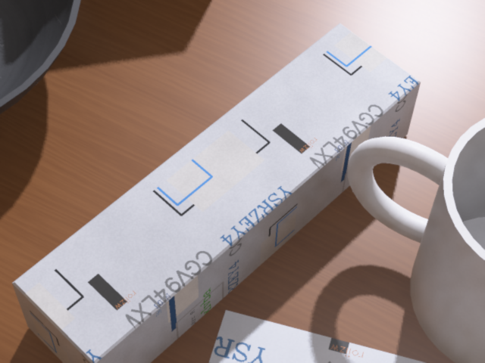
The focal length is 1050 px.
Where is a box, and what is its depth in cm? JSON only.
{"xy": [216, 206], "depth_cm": 40.3}
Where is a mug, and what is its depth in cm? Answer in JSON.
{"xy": [444, 238], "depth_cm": 36.9}
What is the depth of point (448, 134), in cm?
47.2
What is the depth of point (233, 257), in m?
0.404
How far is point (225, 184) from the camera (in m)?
0.409
